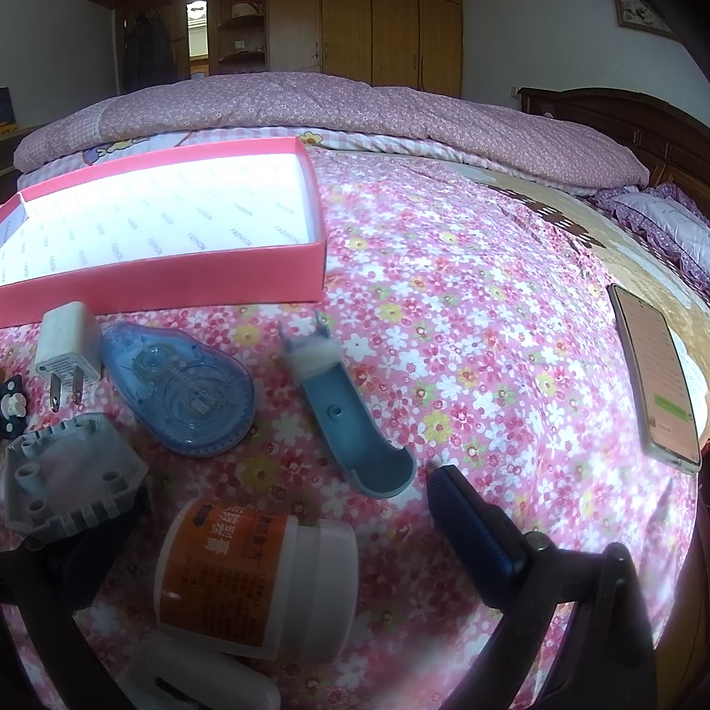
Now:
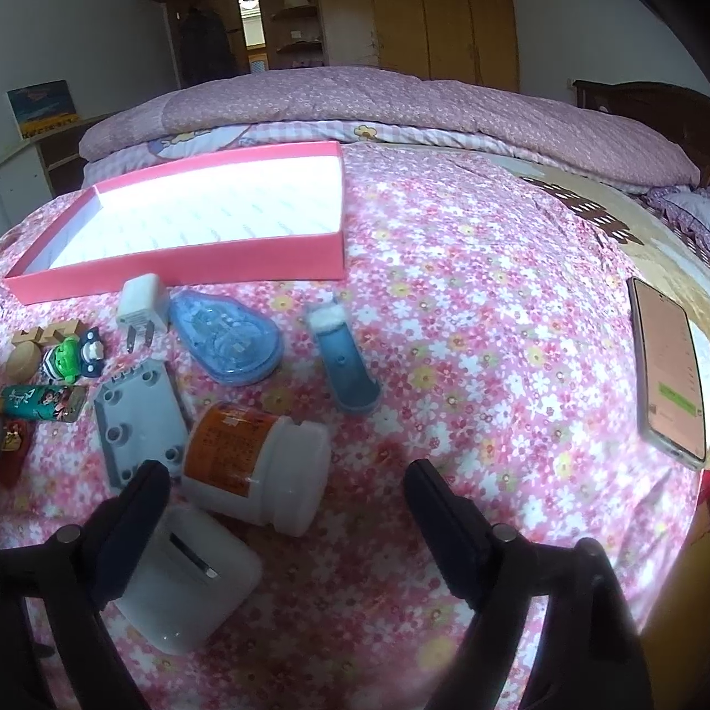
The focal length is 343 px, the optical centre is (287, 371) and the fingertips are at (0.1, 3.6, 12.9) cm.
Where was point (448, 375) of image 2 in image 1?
[464, 419]
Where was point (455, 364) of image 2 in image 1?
[469, 404]
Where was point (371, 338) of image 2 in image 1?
[367, 378]
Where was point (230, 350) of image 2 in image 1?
[188, 409]
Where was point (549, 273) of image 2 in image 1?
[542, 286]
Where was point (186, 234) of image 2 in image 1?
[120, 247]
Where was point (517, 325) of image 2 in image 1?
[523, 349]
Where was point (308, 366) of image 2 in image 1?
[294, 423]
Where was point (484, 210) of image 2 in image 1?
[461, 216]
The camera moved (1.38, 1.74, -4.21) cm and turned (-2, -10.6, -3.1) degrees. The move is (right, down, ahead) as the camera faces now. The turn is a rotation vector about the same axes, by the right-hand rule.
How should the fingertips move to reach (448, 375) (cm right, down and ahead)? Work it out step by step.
Same point in image 1: (464, 419)
Lens distortion: significant, but it mostly cancels in the depth
With the camera's turn undone = (464, 419) rotated by (2, 10.6, 3.1) degrees = (550, 424)
Disparity in x = 550 − 448 = 102 px
Pixels from centre = 550 − 287 = 263 px
Depth = (focal length × move right − pixels from centre × move ahead) ÷ disparity = (343 × 1.38 − 263 × (-4.21)) ÷ 102 = (473.34 − (-1107.23)) ÷ 102 = 1580.57 ÷ 102 = 15.5 cm
Right of the camera ≈ 7.9 cm
Down from the camera ≈ 0.2 cm
Offset = (right, down, depth) − fingertips = (7.9, 0.2, 15.5) − (0.1, 3.6, 12.9) = (7.8, -3.4, 2.6) cm
Between the fingers? no
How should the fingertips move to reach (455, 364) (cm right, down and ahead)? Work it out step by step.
Same point in image 1: (469, 404)
Lens distortion: significant, but it mostly cancels in the depth
With the camera's turn undone = (469, 404) rotated by (2, 10.6, 3.1) degrees = (557, 408)
Disparity in x = 557 − 455 = 102 px
Pixels from centre = 557 − 287 = 270 px
Depth = (focal length × move right − pixels from centre × move ahead) ÷ disparity = (343 × 1.38 − 270 × (-4.21)) ÷ 102 = (473.34 − (-1136.7)) ÷ 102 = 1610.04 ÷ 102 = 15.8 cm
Right of the camera ≈ 8.5 cm
Down from the camera ≈ -0.4 cm
Offset = (right, down, depth) − fingertips = (8.5, -0.4, 15.8) − (0.1, 3.6, 12.9) = (8.4, -4.0, 2.9) cm
Between the fingers? no
